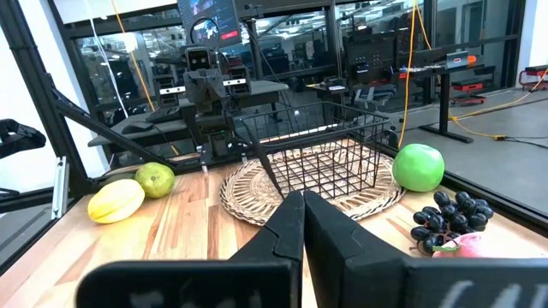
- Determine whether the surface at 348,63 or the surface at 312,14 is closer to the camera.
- the surface at 348,63
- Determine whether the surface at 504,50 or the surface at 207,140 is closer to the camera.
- the surface at 207,140
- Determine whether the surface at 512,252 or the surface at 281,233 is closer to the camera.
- the surface at 281,233
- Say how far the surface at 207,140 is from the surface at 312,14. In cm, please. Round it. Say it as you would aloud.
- three hundred twenty-two centimetres
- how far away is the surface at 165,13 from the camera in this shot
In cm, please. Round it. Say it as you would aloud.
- three hundred thirty-one centimetres
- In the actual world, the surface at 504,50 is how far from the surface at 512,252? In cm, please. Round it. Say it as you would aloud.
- five hundred forty-nine centimetres
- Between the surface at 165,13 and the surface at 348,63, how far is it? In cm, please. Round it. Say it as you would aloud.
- two hundred thirty-eight centimetres
